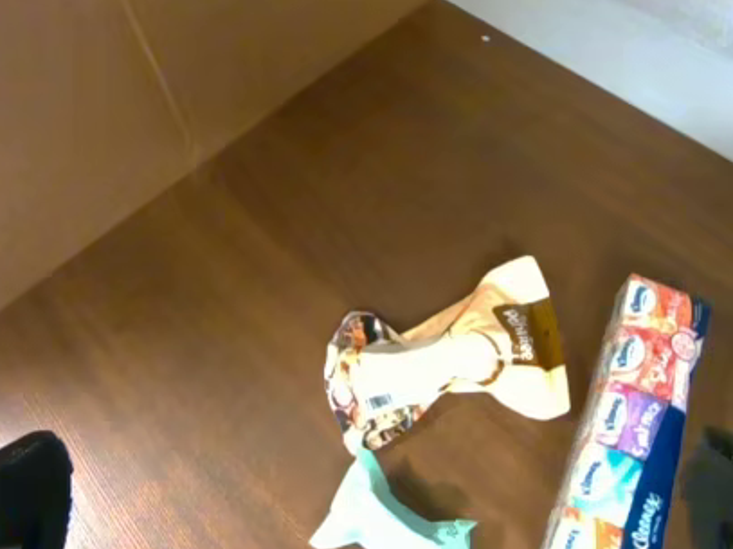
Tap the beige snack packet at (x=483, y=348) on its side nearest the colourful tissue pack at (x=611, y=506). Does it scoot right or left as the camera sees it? left
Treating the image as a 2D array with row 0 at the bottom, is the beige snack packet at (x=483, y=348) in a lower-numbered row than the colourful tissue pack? no
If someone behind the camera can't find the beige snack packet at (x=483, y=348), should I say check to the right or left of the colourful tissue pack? left
